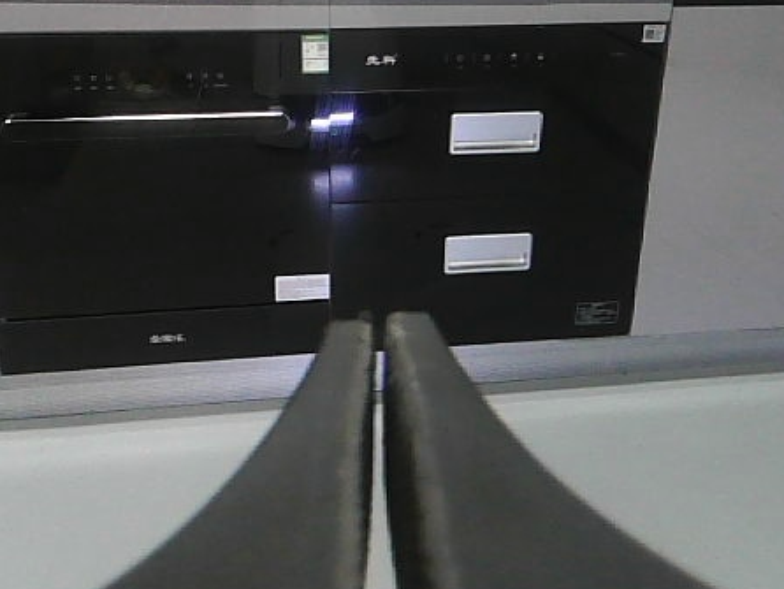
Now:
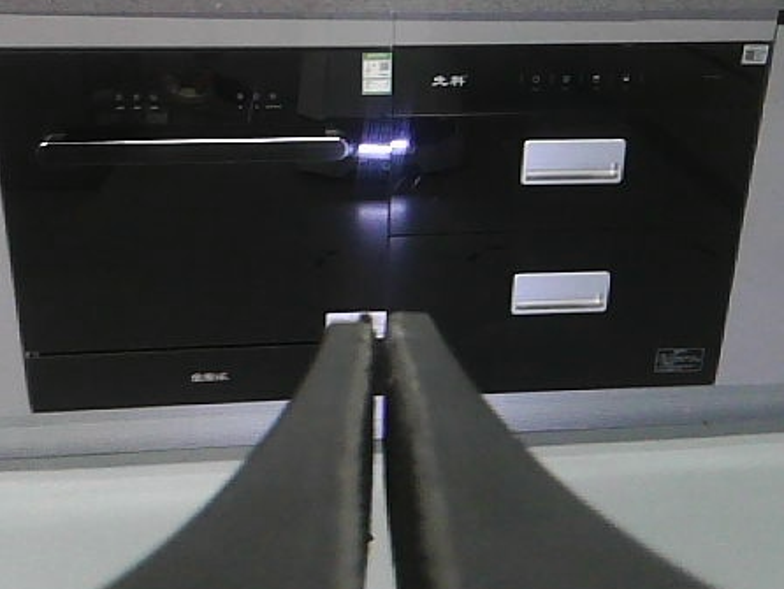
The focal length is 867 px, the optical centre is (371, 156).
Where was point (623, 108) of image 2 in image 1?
[540, 82]
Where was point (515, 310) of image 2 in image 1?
[448, 270]
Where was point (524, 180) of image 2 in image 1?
[452, 150]
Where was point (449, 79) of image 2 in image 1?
[381, 59]
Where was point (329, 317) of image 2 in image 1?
[278, 280]
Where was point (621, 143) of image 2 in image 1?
[538, 115]
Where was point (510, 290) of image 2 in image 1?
[443, 252]
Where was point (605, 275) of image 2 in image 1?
[527, 236]
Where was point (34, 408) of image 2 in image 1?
[2, 372]
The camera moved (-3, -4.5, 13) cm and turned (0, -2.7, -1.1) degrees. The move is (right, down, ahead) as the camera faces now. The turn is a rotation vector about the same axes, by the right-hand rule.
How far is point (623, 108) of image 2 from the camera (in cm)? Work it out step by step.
In image 1: (540, 82)
Lens distortion: small
With the camera's turn undone = (540, 82) rotated by (0, 2.7, 1.1) degrees = (584, 85)
Disparity in x = 584 - 623 = -39 px
Pixels from centre = 584 - 371 = 213 px
Depth = (focal length * move right - pixels from centre * move ahead) / disparity = (867 * (-3) - 213 * 13) / (-39) = (-2601 - 2769) / (-39) = -5370 / (-39) = 137.7 cm
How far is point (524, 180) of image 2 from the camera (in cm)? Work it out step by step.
In image 1: (452, 150)
Lens distortion: small
With the camera's turn undone = (452, 150) rotated by (0, 2.7, 1.1) degrees = (494, 152)
Disparity in x = 494 - 524 = -30 px
Pixels from centre = 494 - 371 = 123 px
Depth = (focal length * move right - pixels from centre * move ahead) / disparity = (867 * (-3) - 123 * 13) / (-30) = (-2601 - 1599) / (-30) = -4200 / (-30) = 140.0 cm
